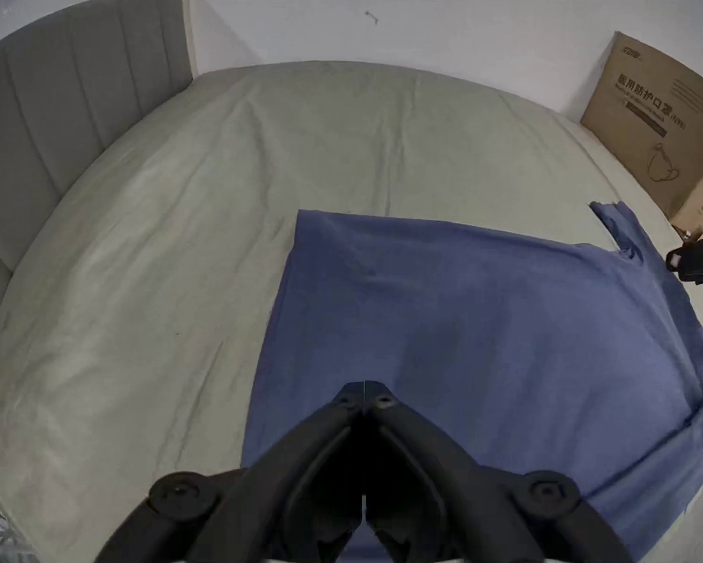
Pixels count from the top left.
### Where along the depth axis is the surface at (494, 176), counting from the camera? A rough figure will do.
~303 millimeters.

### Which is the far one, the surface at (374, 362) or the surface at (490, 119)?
The surface at (490, 119).

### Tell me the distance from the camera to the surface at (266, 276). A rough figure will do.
~197 millimeters.

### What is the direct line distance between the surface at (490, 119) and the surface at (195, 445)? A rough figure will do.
~663 millimeters.

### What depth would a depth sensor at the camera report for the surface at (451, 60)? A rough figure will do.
~628 millimeters.

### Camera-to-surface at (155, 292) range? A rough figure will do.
~183 millimeters.

